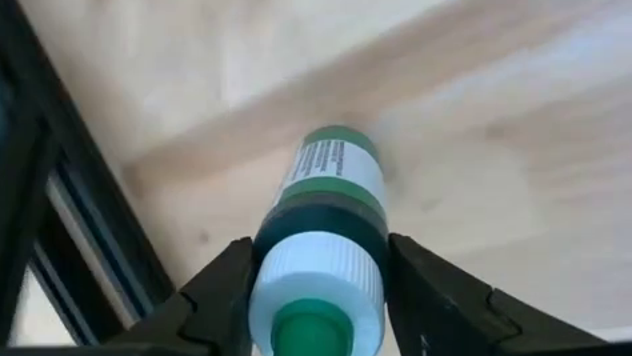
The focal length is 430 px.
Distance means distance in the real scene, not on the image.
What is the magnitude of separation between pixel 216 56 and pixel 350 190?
119 mm

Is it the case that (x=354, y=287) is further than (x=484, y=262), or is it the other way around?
(x=484, y=262)

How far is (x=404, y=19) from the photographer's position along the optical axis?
172 millimetres

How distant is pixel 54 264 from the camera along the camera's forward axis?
24.5 centimetres

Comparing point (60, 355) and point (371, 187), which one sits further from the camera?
point (371, 187)

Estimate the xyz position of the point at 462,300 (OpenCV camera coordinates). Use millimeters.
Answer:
(23, 20, 73)

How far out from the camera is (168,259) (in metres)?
0.245

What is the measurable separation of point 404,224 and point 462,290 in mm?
128

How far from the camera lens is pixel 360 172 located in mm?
124

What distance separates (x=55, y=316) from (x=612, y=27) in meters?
0.337

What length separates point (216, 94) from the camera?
0.661ft

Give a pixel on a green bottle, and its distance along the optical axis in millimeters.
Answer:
(328, 226), 94 millimeters

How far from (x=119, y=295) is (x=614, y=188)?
24.5 cm

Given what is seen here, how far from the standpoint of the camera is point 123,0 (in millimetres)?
195

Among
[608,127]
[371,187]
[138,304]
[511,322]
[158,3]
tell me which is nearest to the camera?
[511,322]

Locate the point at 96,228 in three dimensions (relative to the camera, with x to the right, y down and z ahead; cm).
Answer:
(-12.0, 2.8, 22.6)

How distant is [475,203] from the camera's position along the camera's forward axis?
19.2 centimetres

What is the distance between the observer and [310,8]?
17.8cm
